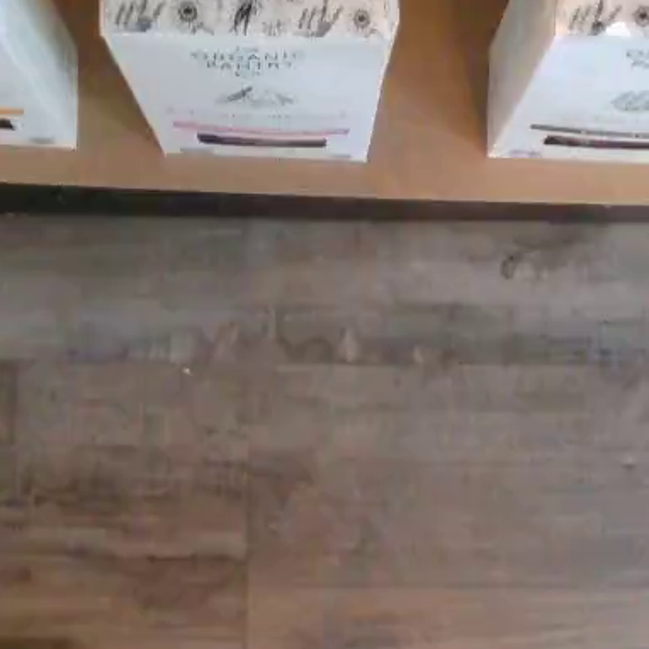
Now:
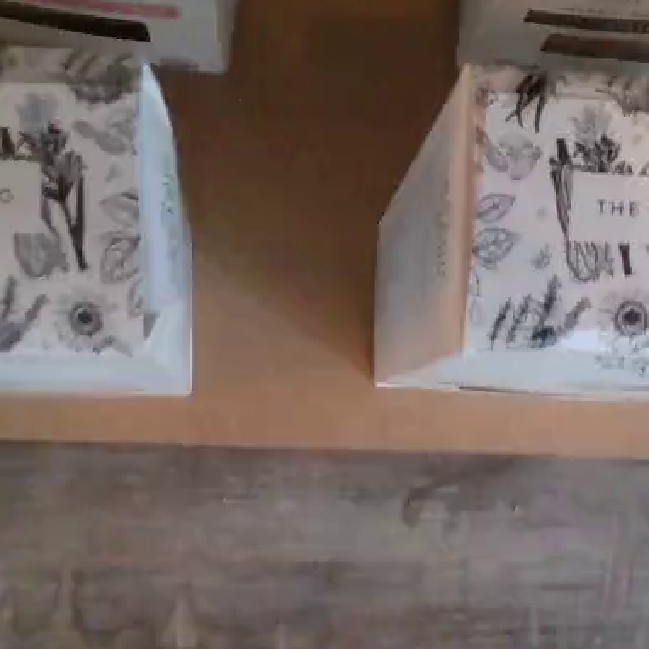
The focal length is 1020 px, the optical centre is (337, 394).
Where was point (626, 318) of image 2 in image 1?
[640, 16]
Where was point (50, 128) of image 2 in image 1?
out of view
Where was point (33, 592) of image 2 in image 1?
[250, 319]
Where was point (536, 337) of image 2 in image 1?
[593, 27]
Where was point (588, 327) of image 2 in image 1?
[621, 20]
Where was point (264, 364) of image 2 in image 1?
[413, 143]
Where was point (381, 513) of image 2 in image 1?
[486, 270]
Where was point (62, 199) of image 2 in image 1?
out of view
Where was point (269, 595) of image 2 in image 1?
[408, 325]
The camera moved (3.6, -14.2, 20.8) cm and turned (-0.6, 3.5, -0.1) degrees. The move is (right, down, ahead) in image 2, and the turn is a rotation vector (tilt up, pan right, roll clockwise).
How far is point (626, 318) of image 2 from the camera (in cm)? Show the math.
In image 1: (640, 16)
Lens distortion: small
With the camera's turn undone = (640, 16) rotated by (0.6, -3.5, 0.1) degrees = (575, 10)
Shift in y = 10 - 318 = -308 px
Pixels from centre = 10 - 394 = -384 px
Depth = (focal length * move down - pixels from centre * move ahead) / shift = (1020 * (-14.2) - (-384) * 20.8) / (-308) = (-14484 - (-7987.2)) / (-308) = -6496.8 / (-308) = 21.1 cm
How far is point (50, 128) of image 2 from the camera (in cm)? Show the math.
In image 1: out of view, so can't triangulate
Depth by eye ~ 20.9 cm
